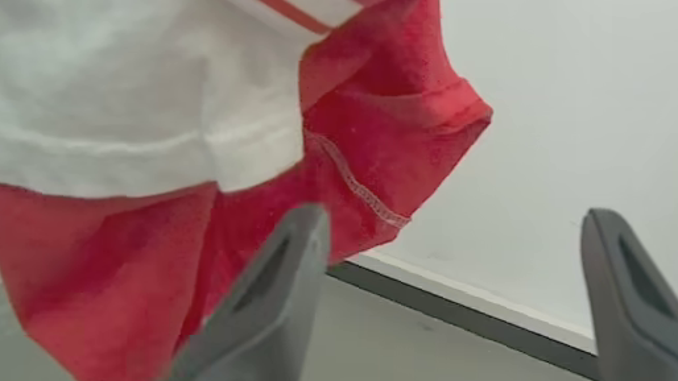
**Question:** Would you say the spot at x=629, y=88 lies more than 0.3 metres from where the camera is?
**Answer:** yep

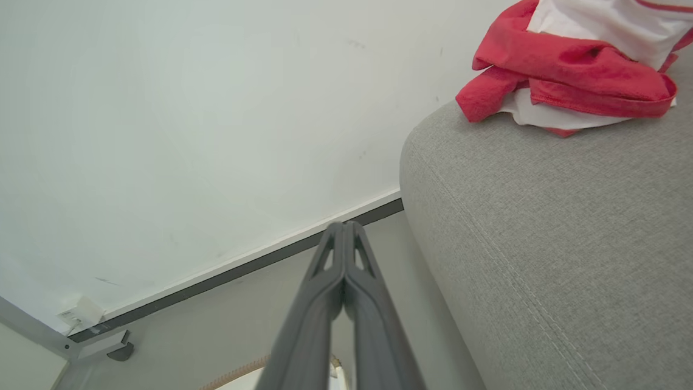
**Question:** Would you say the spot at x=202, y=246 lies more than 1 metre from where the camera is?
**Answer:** nope

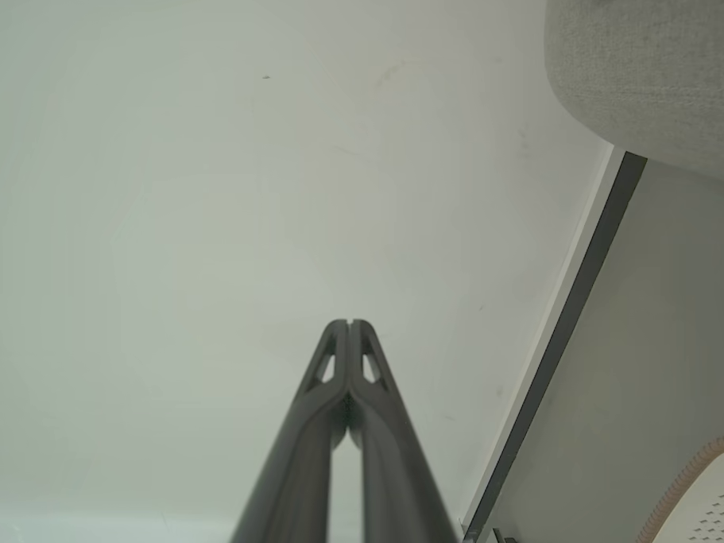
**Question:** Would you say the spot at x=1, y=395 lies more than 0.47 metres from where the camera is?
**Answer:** yep

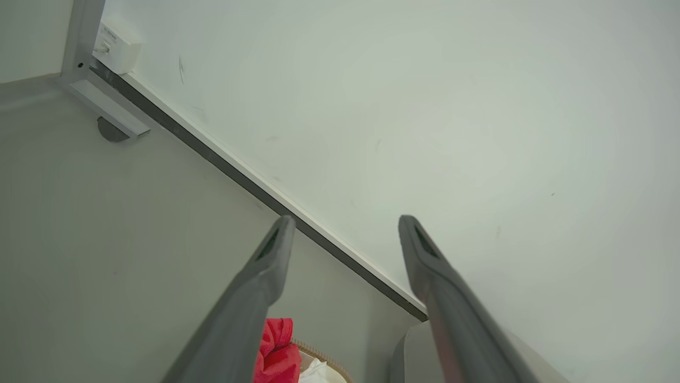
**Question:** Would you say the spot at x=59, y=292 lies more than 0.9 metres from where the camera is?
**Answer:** nope

